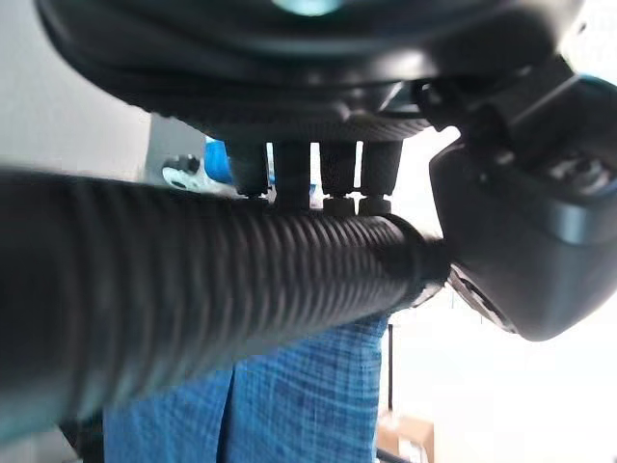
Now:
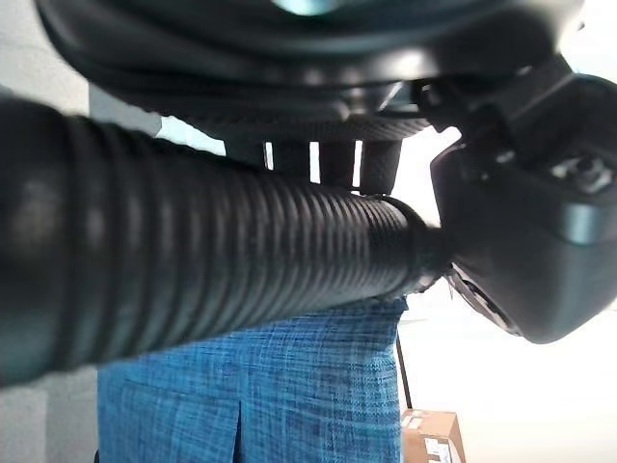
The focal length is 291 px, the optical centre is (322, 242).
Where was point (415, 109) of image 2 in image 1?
on the gripper
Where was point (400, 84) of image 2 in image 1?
on the gripper
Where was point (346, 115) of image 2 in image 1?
on the gripper
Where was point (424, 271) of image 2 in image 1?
on the gripper
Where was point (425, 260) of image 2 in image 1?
on the gripper
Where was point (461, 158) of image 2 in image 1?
on the gripper
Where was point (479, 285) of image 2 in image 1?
on the gripper
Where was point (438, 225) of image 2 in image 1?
on the gripper
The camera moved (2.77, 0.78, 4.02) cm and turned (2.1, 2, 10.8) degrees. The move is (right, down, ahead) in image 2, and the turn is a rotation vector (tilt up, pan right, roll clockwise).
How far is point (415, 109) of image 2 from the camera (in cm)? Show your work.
In image 1: it moves with the camera, so can't triangulate
Estimated depth ≈ 6.8 cm
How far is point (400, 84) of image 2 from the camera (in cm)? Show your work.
In image 1: it moves with the camera, so can't triangulate
Estimated depth ≈ 5.8 cm
